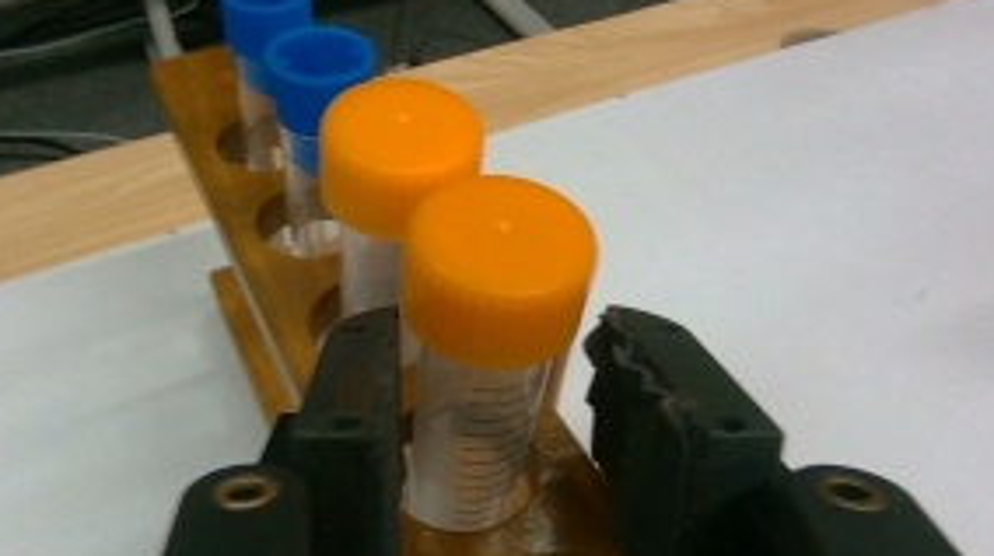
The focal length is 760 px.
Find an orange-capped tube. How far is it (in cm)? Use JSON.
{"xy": [498, 239], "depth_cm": 8.2}
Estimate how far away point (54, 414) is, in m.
0.221
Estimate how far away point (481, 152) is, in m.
0.096
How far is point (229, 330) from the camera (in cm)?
23.4
